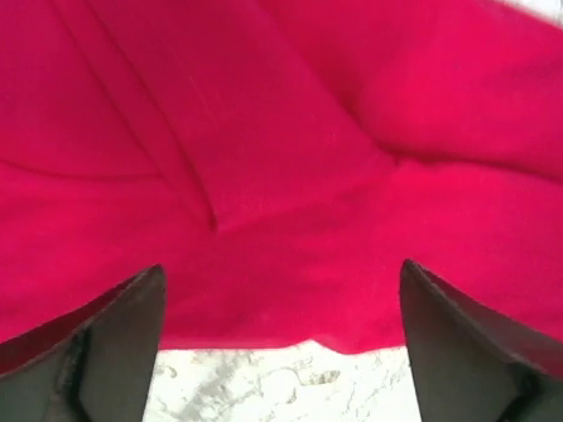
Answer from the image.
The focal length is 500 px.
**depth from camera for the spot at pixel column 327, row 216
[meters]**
0.254 m, roughly.

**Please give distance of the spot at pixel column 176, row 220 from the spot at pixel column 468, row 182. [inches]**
It comes to 6.6 in.

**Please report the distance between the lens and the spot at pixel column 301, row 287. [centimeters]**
Approximately 25.7 cm.

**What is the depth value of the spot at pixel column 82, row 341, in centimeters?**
8.9 cm or so.

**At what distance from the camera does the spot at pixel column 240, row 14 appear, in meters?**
The camera is 0.212 m from the spot at pixel column 240, row 14.

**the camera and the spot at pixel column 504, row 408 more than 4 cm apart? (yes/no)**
Yes

